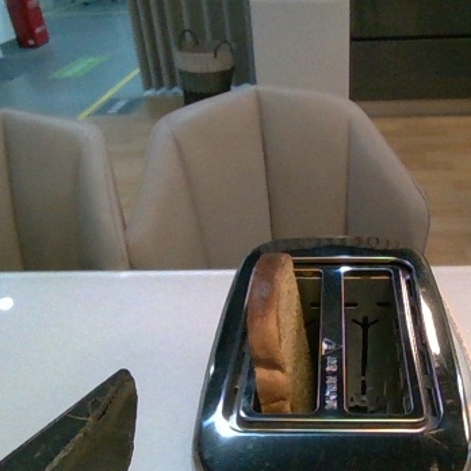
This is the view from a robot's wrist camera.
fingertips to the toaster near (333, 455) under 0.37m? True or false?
True
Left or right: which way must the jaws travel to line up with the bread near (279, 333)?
left
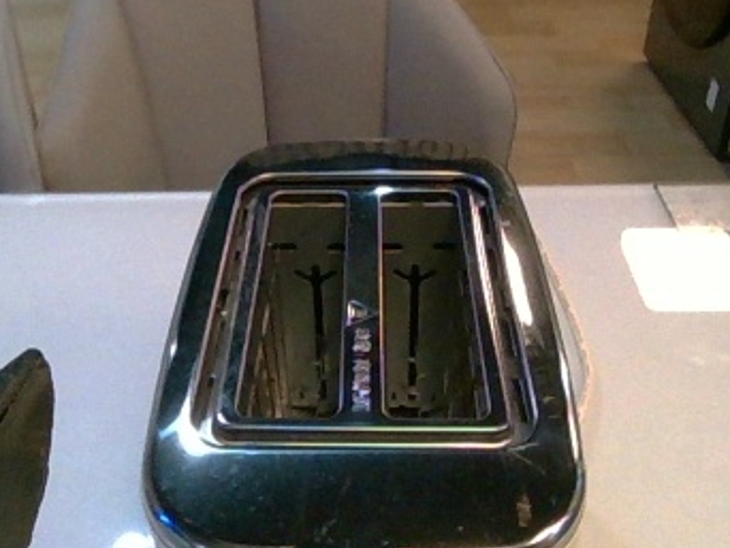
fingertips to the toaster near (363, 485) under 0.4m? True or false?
True
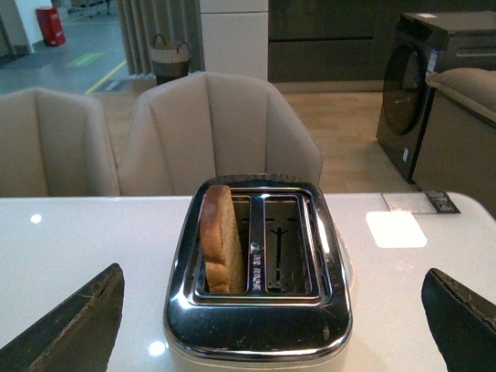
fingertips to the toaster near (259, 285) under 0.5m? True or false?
True
